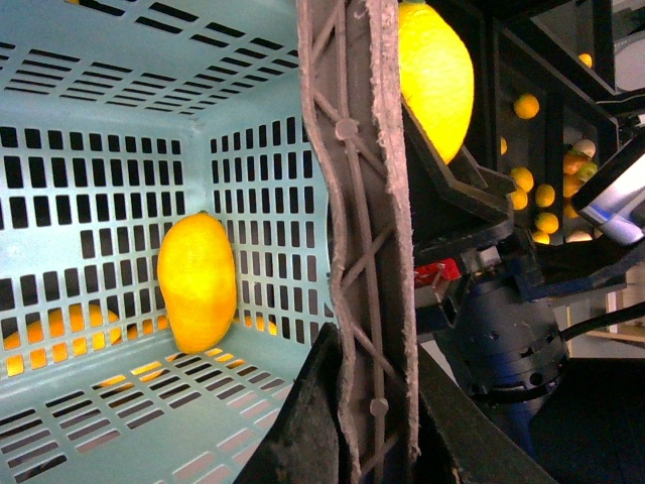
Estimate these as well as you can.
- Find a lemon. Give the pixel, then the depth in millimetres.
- (197, 283), 311 mm
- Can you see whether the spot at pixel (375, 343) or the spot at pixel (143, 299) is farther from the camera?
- The spot at pixel (143, 299), it's more distant.
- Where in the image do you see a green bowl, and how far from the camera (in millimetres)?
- There isn't a green bowl in this view.
